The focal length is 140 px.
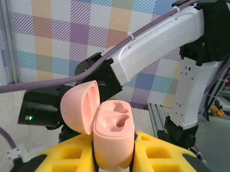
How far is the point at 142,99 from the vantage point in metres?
0.77

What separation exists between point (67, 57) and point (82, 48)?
9.5cm

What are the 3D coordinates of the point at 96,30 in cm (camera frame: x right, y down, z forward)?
(-7.5, -25.6, 64.3)

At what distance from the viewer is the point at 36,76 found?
2.522 feet

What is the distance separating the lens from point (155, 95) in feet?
2.46

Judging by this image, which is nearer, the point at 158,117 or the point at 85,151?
the point at 85,151

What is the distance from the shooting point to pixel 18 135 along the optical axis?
0.45 metres

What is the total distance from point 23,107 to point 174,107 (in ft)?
1.18

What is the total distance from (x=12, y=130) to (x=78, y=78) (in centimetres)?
41.8

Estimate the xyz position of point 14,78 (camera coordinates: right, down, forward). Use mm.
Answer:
(-530, -44, 750)

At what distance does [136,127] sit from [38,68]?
0.59 metres

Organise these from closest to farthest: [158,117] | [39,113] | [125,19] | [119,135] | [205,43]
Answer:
[119,135] → [39,113] → [205,43] → [125,19] → [158,117]

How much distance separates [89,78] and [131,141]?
0.16 m

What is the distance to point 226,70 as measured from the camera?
0.64 m

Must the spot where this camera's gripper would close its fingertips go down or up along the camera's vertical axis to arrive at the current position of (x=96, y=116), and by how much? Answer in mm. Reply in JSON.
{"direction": "up", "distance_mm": 18}

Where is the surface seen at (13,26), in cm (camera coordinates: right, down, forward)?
(-47.2, -28.6, 66.3)

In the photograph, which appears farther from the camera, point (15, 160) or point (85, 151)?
point (15, 160)

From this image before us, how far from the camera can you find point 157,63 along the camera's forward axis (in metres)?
0.68

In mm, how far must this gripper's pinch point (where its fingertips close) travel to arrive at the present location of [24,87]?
151

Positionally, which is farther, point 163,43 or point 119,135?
point 163,43

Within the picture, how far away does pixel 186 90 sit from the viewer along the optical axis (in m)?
0.34

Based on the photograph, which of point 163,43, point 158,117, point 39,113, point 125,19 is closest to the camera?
point 39,113

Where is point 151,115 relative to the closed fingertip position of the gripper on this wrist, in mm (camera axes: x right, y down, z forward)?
(182, 103, 575)

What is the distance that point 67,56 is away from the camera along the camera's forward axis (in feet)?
2.32

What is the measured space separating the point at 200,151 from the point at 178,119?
24.5 centimetres

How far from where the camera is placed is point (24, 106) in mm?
203

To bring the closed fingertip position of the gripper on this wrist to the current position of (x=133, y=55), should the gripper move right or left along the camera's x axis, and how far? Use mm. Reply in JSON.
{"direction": "right", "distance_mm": 32}
